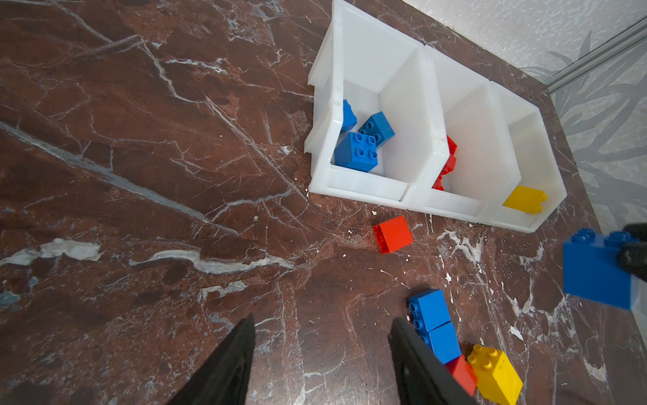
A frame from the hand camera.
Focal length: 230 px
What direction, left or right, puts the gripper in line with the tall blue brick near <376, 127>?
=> right
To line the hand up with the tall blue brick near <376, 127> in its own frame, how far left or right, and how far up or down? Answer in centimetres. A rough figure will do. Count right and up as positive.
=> 7, 4
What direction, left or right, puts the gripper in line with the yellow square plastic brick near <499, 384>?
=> right
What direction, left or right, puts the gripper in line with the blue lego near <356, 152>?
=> right
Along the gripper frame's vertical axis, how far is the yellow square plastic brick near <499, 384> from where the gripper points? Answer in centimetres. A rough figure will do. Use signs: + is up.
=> -18
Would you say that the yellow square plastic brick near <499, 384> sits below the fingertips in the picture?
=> yes
